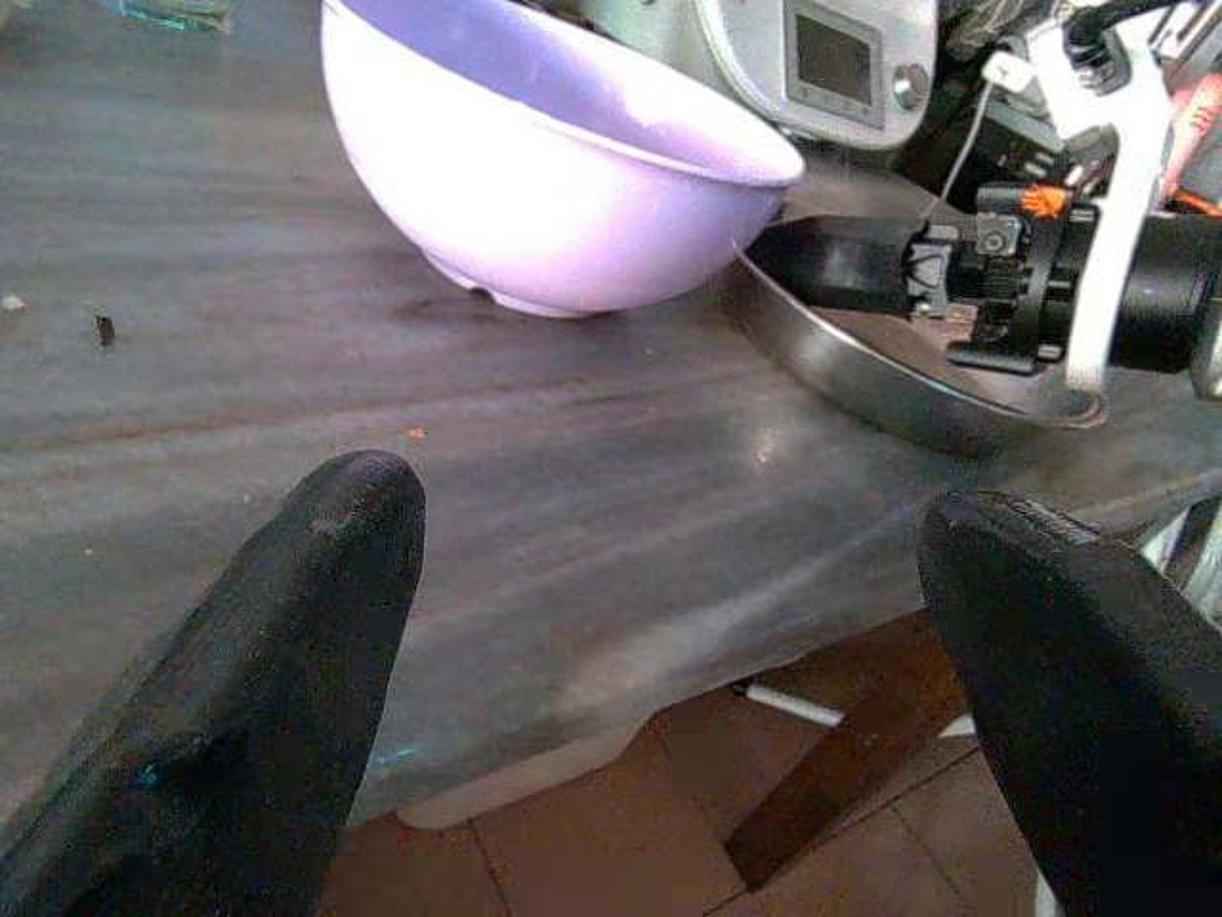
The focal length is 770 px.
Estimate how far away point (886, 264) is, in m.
0.252
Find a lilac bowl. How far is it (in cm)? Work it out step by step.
Pixel: (537, 193)
Edge pixels: (323, 66), (731, 251)
Span in the image = sqrt((731 - 323)^2 + (251 - 66)^2) = 448 px
Physical span: about 11.2 cm
Distance = focal length * physical span / span in the image = 770 * 11.2 / 448 = 19.2 cm
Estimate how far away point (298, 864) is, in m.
0.065
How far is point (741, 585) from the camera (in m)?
0.169
